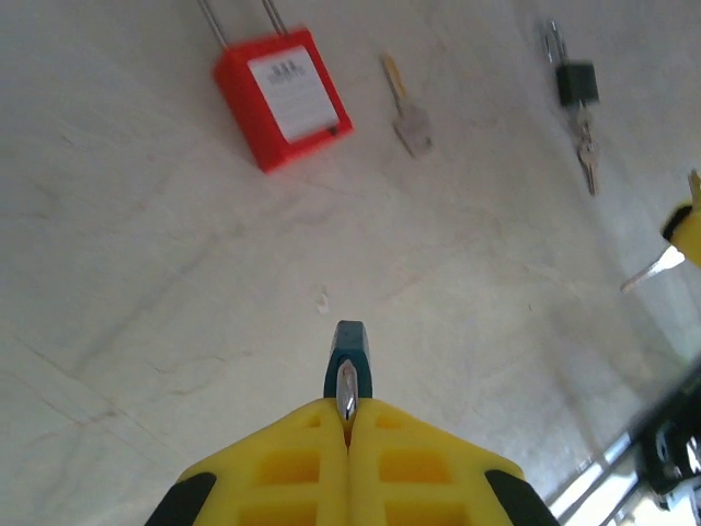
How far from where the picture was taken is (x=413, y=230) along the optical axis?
0.219 m

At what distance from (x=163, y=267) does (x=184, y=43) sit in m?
0.086

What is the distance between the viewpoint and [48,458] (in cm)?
13.2

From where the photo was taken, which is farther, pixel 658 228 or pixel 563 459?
pixel 658 228

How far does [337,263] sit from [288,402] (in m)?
0.063

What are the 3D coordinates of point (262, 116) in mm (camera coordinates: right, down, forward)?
(-30, -54, 157)

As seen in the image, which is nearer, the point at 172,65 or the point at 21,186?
the point at 21,186

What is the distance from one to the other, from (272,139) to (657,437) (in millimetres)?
369

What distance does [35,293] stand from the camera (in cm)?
13.3

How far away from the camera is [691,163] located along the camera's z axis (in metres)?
0.427

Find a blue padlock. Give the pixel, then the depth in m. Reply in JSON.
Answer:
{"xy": [351, 359], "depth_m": 0.098}

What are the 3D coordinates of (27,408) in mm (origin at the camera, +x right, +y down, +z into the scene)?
(-96, 44, 130)

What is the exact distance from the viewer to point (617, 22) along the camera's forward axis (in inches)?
14.12

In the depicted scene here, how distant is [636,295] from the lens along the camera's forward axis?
0.347m

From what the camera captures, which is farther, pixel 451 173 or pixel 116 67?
pixel 451 173

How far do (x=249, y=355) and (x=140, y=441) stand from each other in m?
0.047

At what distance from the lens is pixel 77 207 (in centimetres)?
14.0

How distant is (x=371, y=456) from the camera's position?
0.221 ft
